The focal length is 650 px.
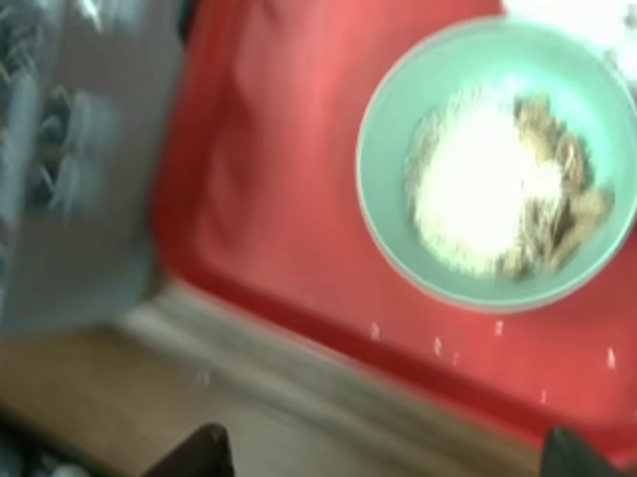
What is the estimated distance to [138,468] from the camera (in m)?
0.414

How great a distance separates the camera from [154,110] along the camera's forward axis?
356mm

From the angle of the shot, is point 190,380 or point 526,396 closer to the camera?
point 526,396

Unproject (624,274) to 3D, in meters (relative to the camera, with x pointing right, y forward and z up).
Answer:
(0.141, 0.286, -0.017)

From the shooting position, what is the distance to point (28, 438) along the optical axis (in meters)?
0.444

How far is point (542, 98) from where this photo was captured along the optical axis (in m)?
0.290

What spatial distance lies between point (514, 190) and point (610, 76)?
0.066 m

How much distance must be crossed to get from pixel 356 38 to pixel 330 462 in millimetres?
227

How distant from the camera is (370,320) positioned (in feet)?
1.117

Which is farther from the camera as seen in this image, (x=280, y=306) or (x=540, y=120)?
(x=280, y=306)

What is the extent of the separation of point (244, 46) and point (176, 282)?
141 millimetres

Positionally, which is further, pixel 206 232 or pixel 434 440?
pixel 206 232

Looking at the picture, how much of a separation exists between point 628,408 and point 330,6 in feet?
0.811

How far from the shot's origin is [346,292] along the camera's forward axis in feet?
1.131

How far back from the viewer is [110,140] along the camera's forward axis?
1.114 feet

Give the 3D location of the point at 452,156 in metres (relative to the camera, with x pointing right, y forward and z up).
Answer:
(0.064, 0.304, 0.039)

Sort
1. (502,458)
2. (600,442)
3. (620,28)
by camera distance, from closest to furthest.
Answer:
1. (620,28)
2. (600,442)
3. (502,458)

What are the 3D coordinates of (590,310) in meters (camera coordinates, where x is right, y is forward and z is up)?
(0.128, 0.294, -0.034)

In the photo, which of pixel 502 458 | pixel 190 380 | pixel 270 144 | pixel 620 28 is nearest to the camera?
pixel 620 28

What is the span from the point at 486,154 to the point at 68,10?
0.199 meters

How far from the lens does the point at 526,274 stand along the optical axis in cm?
28.9

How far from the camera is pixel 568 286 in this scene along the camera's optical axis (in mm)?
268

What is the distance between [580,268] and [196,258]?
212 millimetres
